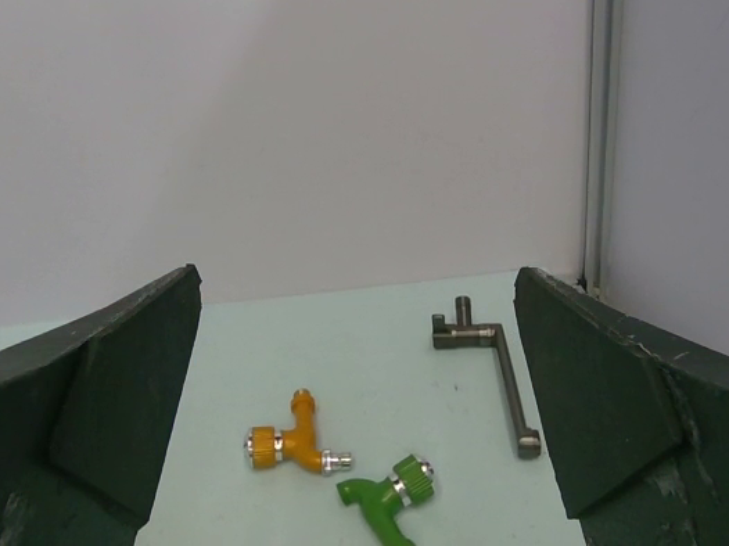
> Which side of the orange faucet located at <269, 445>, left or right, should a spoon go if it must sit between the orange faucet located at <269, 445> and the green faucet located at <408, 487> in the picture?
Right.
> Which way would a fan aimed from the green faucet located at <408, 487> at the orange faucet located at <269, 445> push the air, right or left as seen by the camera?
Left.
